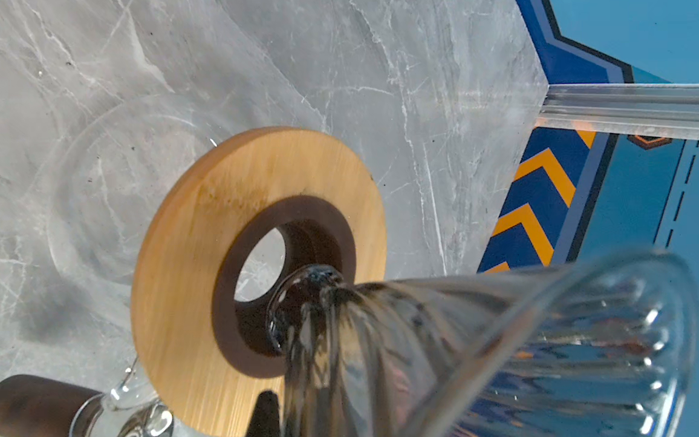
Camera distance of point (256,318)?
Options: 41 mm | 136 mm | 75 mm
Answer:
136 mm
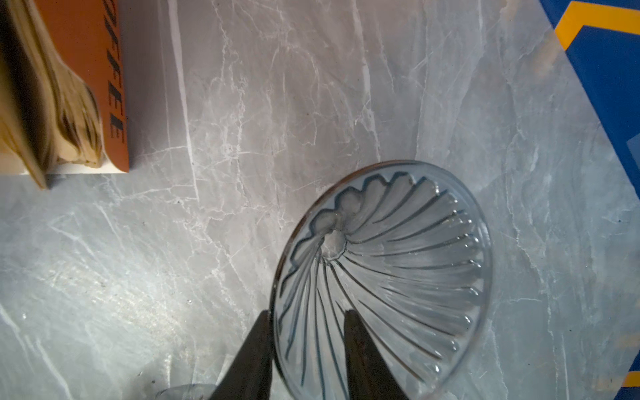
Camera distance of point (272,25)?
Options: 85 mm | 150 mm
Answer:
150 mm
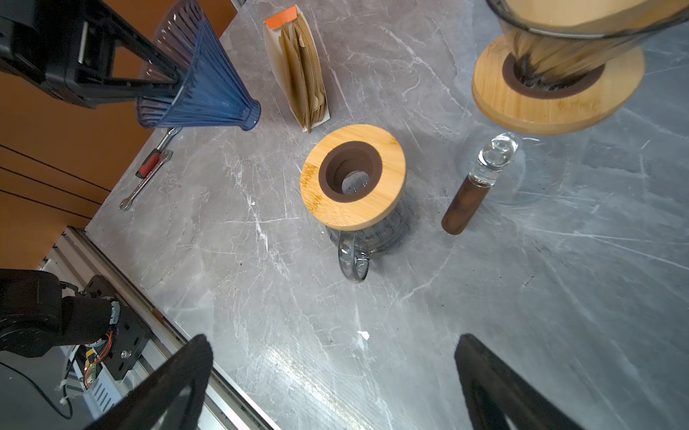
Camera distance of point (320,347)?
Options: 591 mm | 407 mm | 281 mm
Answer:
281 mm
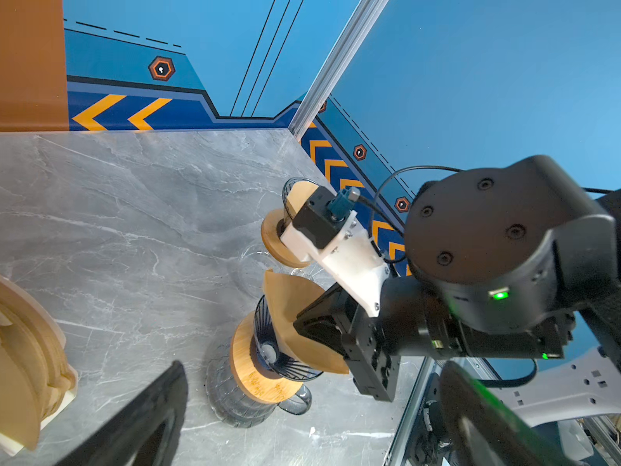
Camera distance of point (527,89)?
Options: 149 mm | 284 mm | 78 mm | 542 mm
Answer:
542 mm
